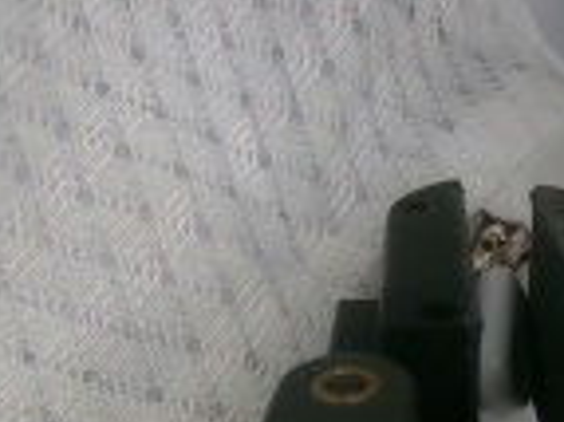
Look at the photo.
deeper object, the spot at x=502, y=297 vs the spot at x=463, y=404: the spot at x=502, y=297
the towel seen at x=72, y=199 range from camera: 104 mm
Euclidean distance the spot at x=475, y=218 to the towel seen at x=72, y=199: 49 mm
